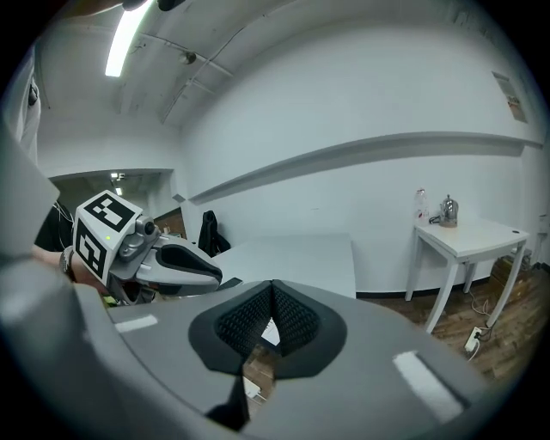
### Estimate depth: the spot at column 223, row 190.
Approx. 1745 millimetres

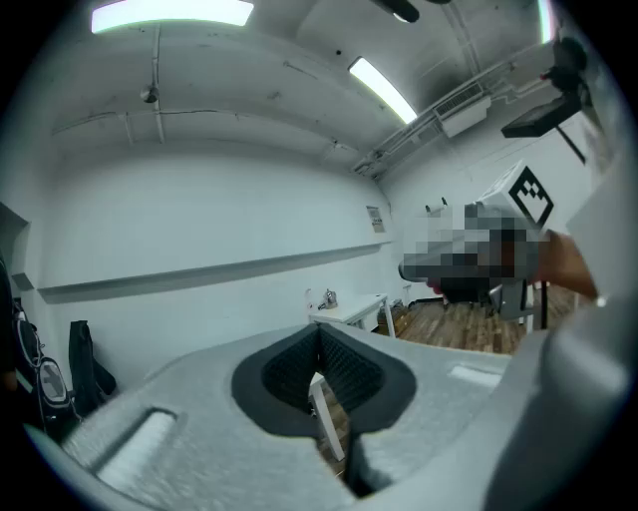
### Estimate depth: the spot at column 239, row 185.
Approx. 1430 millimetres

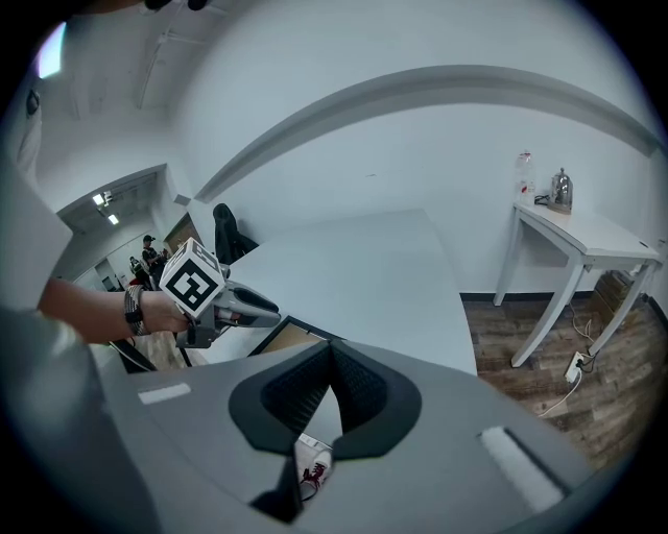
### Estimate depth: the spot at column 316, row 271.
Approx. 478 millimetres

